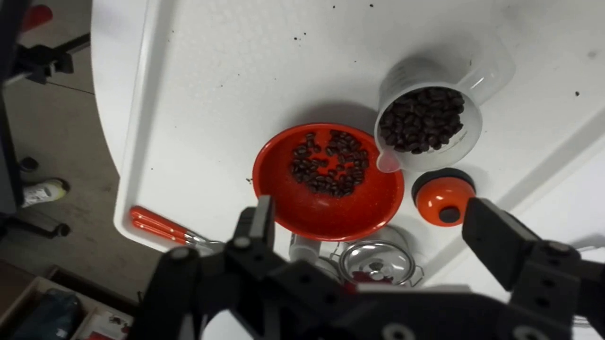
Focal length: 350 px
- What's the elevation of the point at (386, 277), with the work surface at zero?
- Its height is 0.040 m.
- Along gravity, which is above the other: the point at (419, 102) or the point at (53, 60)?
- The point at (419, 102) is higher.
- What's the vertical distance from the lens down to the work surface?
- It's 0.352 m up.
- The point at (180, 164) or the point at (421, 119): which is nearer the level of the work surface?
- It's the point at (180, 164).
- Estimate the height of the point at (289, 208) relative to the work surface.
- Its height is 0.038 m.
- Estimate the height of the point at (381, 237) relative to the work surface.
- It's 0.027 m up.
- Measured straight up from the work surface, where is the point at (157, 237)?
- Its height is 0.017 m.
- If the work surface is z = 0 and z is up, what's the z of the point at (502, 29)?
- Its height is 0.000 m.
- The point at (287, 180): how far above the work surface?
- It's 0.015 m up.
